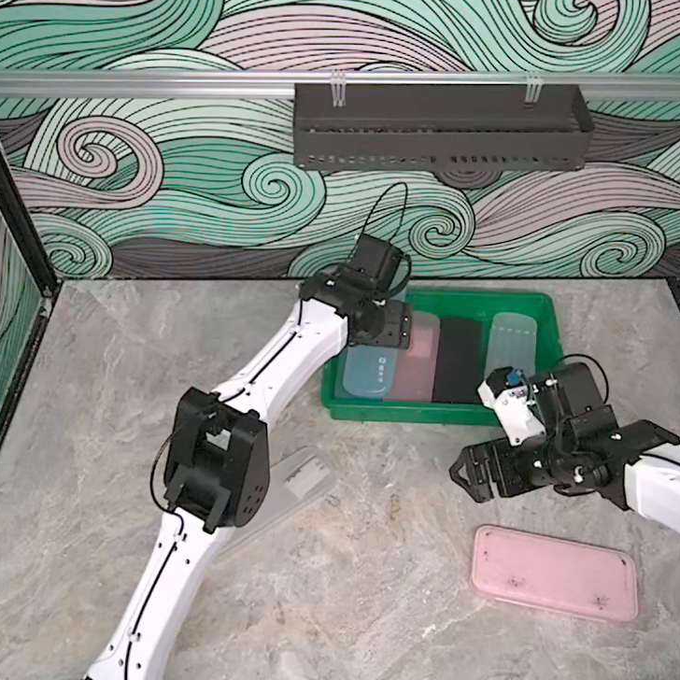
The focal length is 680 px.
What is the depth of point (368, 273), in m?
0.843
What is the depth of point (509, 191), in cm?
114.3
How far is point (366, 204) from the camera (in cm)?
116.3
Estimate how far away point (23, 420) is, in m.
1.045
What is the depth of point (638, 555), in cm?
90.6
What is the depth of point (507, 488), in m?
0.778
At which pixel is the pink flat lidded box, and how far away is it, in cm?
(593, 581), 85.5 cm
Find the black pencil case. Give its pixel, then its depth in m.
(458, 359), 1.106 m
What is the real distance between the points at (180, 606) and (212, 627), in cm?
20.4
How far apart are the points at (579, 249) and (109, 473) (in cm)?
88.6
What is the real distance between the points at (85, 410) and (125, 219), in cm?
34.0
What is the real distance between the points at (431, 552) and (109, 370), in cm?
58.6
